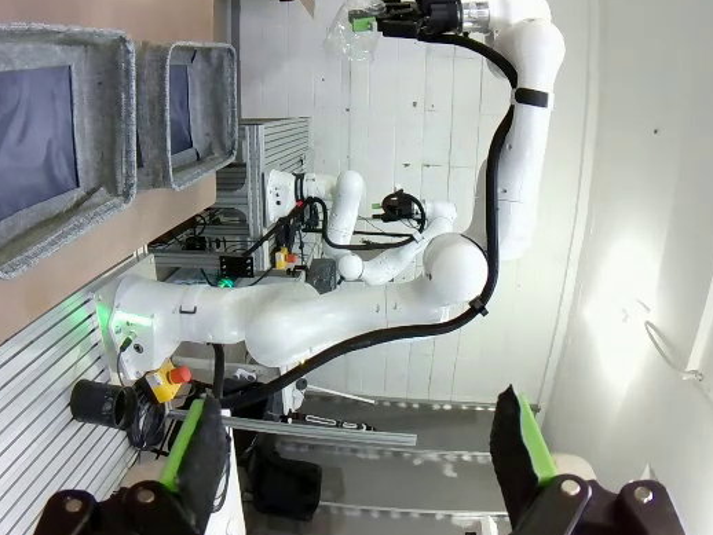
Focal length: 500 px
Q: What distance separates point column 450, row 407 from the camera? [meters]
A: The camera is 4.22 m from point column 450, row 407.
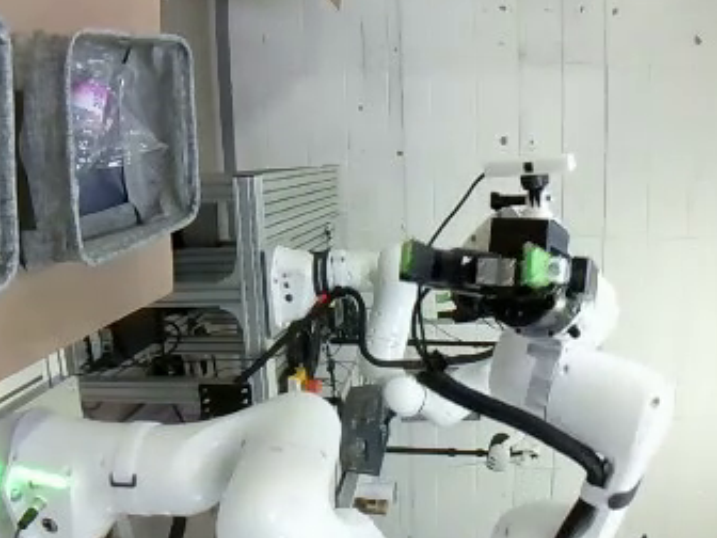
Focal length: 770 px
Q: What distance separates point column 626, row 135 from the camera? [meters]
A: The camera is 3.36 m from point column 626, row 135.
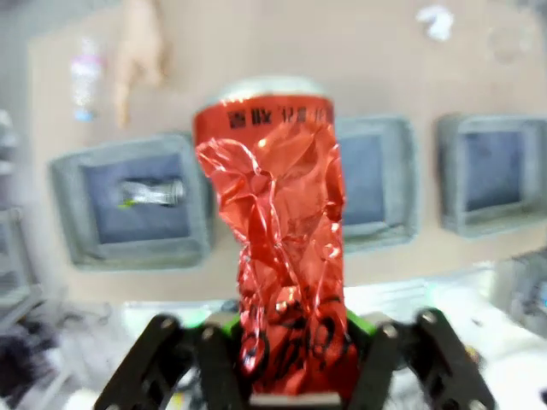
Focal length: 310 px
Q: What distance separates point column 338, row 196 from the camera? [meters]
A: The camera is 0.10 m from point column 338, row 196.
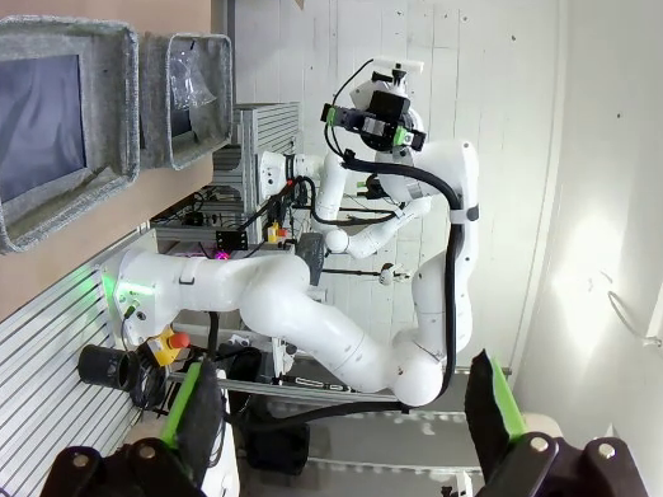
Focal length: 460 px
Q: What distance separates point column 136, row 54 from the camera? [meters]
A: The camera is 0.54 m from point column 136, row 54.
